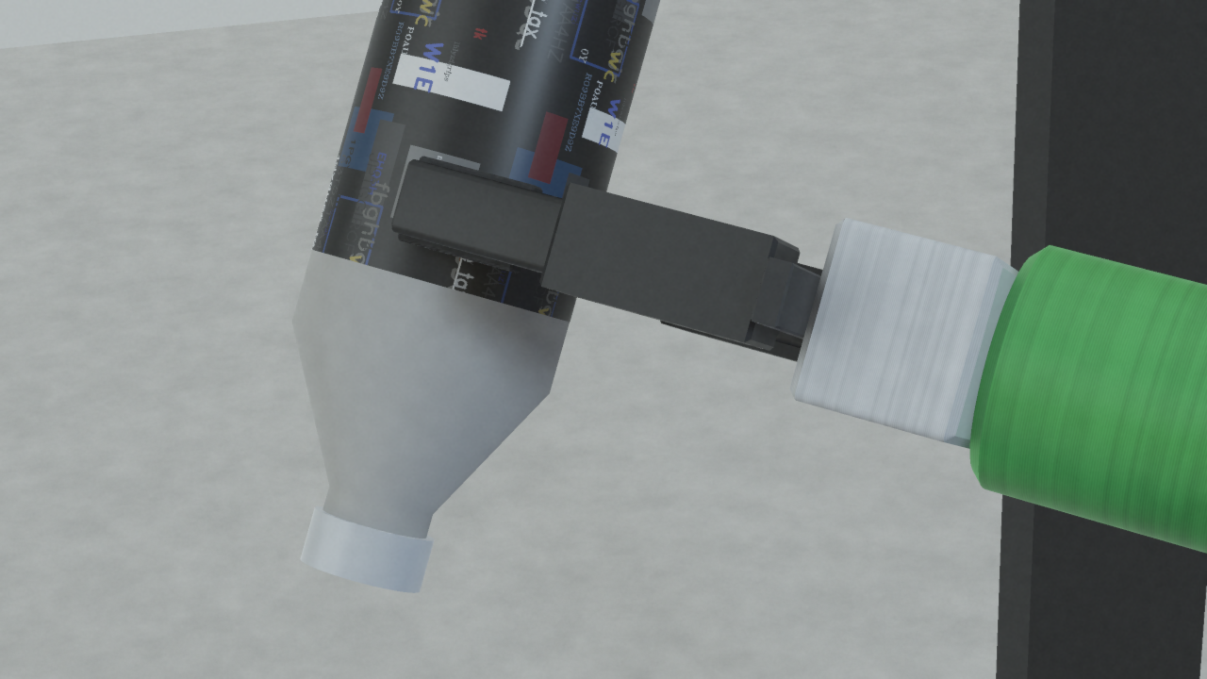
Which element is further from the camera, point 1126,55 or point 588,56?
point 1126,55

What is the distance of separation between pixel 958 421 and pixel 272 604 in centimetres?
212.9

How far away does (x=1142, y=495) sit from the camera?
0.542 meters

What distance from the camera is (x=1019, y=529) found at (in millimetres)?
1518

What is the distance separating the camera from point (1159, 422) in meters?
0.535

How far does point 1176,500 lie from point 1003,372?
45 millimetres

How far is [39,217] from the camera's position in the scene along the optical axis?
3.641 m

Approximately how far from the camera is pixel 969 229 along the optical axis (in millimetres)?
3482

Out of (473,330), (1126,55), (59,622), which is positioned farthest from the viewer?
(59,622)

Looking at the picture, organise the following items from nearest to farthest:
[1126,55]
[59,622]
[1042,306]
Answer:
[1042,306] → [1126,55] → [59,622]

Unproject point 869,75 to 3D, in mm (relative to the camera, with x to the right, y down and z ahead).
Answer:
(427, -423, 4095)

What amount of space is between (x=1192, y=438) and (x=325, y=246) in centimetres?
20.5

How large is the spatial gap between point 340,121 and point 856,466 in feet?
4.616

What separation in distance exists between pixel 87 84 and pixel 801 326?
12.365 feet

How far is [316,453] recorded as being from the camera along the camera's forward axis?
2.926 m

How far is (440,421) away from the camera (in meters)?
0.594

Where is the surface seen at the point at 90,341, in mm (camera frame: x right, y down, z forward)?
(-649, 3, 3234)

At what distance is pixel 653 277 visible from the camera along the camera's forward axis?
543 millimetres

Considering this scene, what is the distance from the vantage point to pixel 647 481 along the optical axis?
9.301 feet

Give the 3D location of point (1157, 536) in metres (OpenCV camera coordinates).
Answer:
(0.120, 0.043, 0.554)

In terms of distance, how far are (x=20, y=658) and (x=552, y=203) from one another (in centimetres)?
207.8

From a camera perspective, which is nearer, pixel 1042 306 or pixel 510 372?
pixel 1042 306
